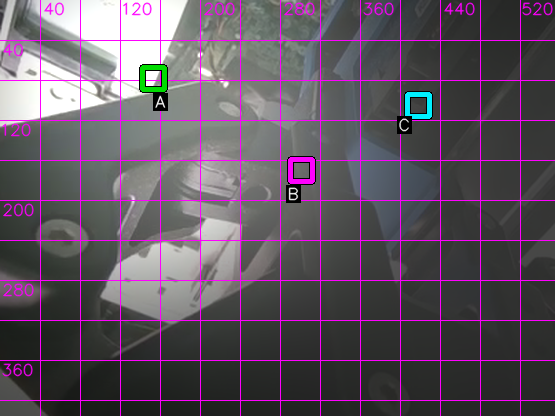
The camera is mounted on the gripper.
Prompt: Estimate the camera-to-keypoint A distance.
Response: The z-distance from the camera to keypoint A is 32.2 centimeters.

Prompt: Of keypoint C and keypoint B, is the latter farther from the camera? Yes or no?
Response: no

